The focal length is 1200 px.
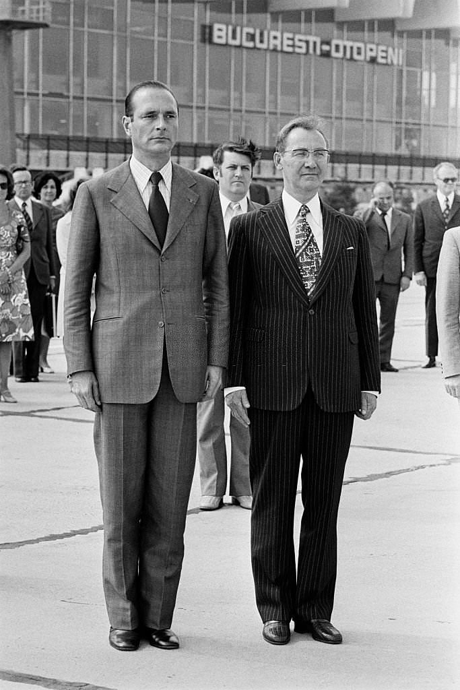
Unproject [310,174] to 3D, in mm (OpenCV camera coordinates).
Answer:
(330, -700, 4957)

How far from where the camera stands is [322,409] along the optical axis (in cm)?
498

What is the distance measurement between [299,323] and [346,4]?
51799 mm

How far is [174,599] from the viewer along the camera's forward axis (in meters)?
4.93

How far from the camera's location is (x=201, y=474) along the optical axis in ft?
25.0

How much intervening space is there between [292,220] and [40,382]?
8.88 m

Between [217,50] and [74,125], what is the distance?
310 inches

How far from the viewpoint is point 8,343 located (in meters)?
12.1

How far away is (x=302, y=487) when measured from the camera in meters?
5.13

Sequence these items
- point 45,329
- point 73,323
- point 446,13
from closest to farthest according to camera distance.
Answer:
point 73,323 < point 45,329 < point 446,13

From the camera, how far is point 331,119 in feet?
184

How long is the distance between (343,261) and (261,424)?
0.76 meters

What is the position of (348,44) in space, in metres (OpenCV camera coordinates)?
(5.54, -14.06, 56.34)

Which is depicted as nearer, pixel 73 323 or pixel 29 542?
pixel 73 323

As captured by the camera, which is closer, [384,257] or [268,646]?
[268,646]

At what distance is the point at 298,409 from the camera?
197 inches

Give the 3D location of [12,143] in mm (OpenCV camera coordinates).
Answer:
(-7160, -6617, 39656)

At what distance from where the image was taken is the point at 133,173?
4.89 meters

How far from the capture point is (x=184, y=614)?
5.29 metres

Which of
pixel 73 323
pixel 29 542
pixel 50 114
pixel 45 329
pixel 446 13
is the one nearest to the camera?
pixel 73 323

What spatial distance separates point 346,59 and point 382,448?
49405mm

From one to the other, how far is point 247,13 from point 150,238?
50463mm

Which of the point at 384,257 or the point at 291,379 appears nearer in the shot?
the point at 291,379
